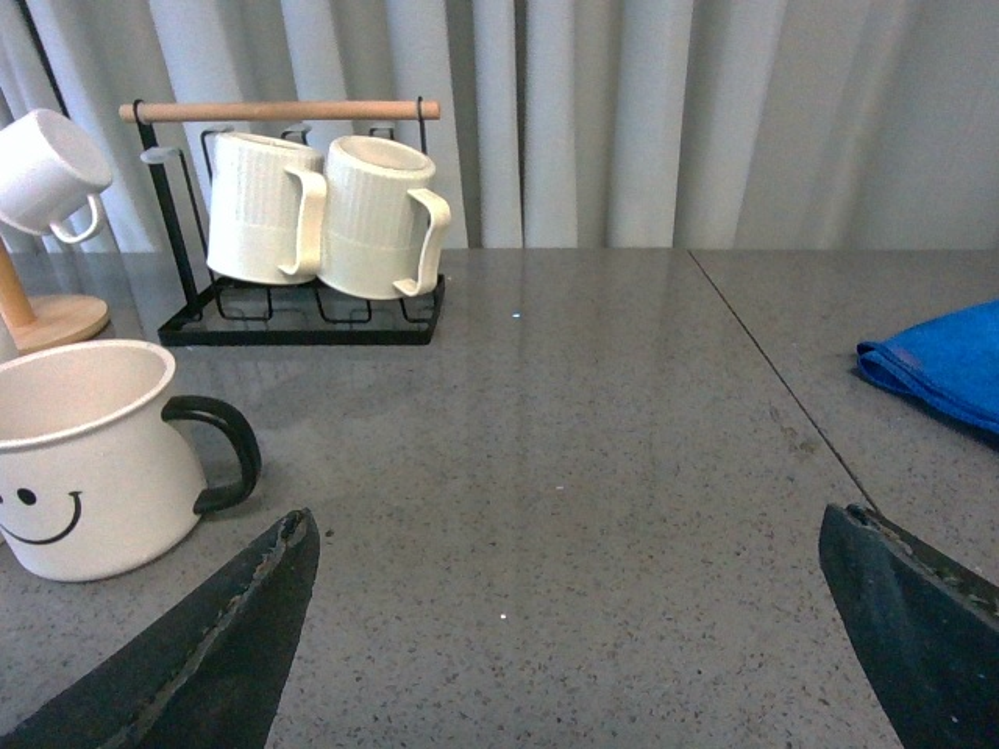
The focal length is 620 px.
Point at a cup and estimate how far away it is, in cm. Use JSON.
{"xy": [102, 475], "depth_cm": 26.6}
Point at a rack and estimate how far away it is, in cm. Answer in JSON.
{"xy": [234, 312], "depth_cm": 56.1}
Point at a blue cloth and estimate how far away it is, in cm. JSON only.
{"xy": [942, 362], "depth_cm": 42.5}
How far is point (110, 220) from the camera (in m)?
0.719
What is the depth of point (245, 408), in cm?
42.8
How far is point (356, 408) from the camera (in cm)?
42.6
